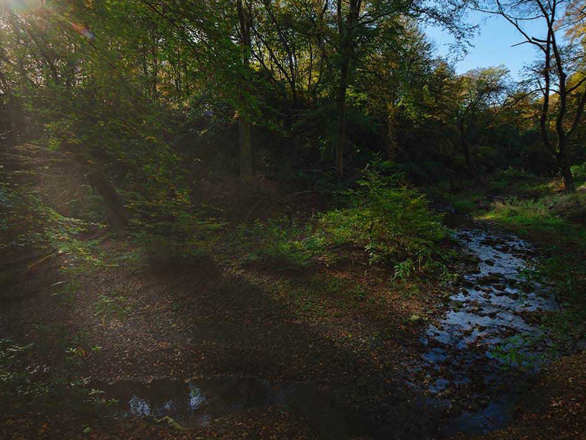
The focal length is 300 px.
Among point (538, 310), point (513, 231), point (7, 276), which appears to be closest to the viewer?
point (538, 310)

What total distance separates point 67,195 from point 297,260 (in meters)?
8.45

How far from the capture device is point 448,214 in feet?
46.8

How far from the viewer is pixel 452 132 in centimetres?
2447

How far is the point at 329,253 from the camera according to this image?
8.09 metres

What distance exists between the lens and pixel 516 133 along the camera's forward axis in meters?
29.7

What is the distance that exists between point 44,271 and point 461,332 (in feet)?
32.6

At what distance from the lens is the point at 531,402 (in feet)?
10.2

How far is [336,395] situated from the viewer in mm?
3859

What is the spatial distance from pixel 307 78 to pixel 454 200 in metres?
12.1

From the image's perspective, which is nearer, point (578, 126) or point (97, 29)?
point (97, 29)

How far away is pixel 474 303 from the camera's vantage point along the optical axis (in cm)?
573

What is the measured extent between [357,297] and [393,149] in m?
16.2

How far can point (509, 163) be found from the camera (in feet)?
95.0

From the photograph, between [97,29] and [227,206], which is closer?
[97,29]

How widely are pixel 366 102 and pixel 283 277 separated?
12.1 metres

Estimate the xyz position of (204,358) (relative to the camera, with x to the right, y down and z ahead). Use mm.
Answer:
(-1255, 2082, 4986)

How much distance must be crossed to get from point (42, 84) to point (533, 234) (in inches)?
610

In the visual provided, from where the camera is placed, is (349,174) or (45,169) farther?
(349,174)

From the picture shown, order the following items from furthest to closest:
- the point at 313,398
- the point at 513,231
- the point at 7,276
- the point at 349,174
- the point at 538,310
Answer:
the point at 349,174
the point at 513,231
the point at 7,276
the point at 538,310
the point at 313,398

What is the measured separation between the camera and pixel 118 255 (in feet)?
26.9

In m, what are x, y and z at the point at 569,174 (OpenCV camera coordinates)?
(15.02, -2.46, 13.79)

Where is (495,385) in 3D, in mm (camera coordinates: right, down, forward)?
(2641, 2123, 3621)
